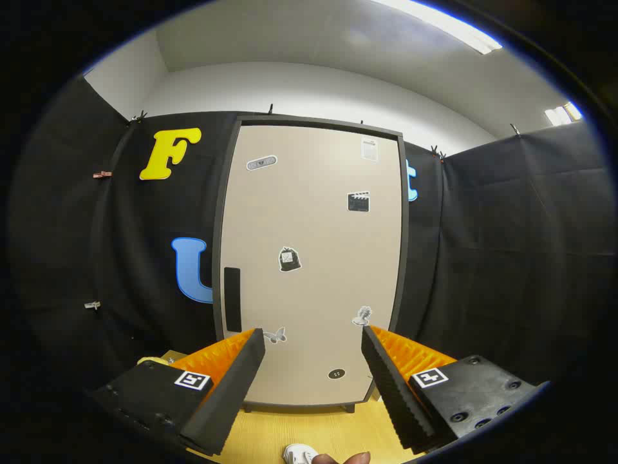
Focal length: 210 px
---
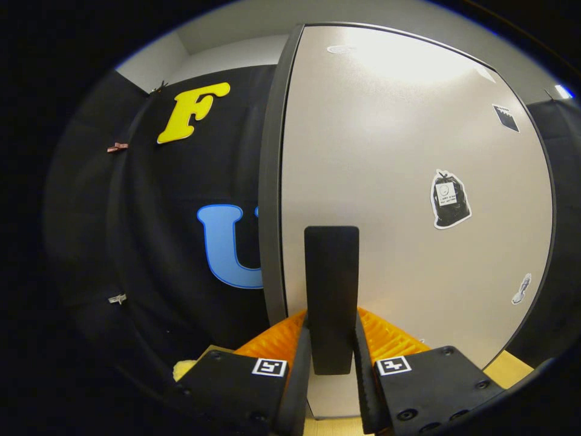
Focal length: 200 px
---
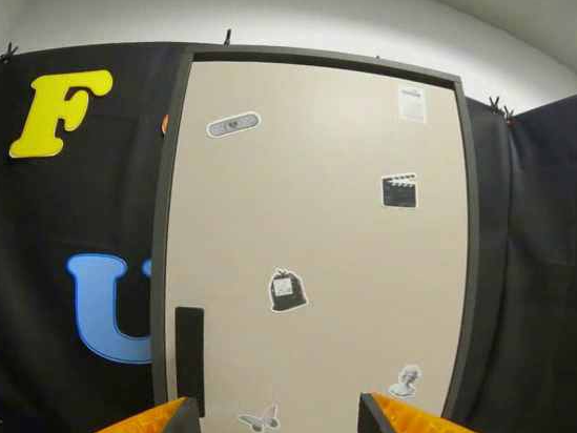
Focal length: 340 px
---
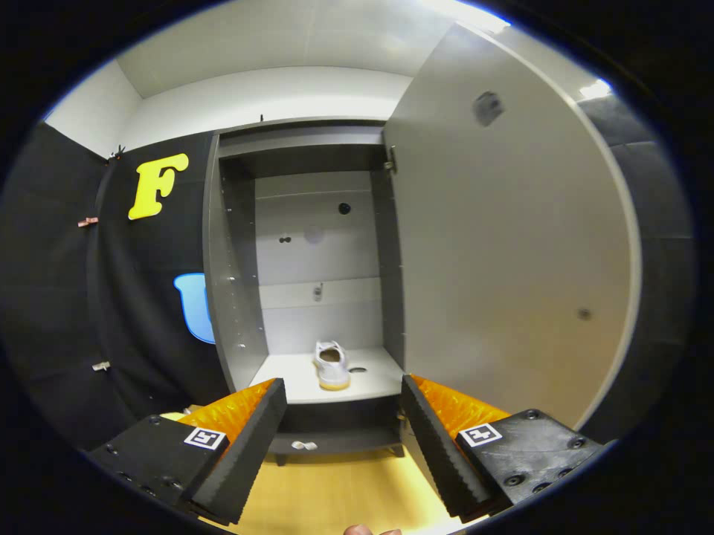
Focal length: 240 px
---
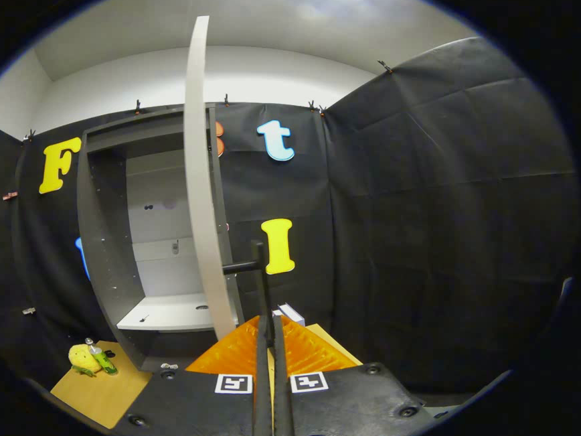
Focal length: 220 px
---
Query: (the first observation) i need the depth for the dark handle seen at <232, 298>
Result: 0.351 metres
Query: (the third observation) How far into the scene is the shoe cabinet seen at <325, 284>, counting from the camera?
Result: 0.354 metres
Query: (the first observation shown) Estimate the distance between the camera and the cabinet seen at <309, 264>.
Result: 0.375 metres
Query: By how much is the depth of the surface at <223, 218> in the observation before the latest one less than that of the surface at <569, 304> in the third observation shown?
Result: 0.339 metres
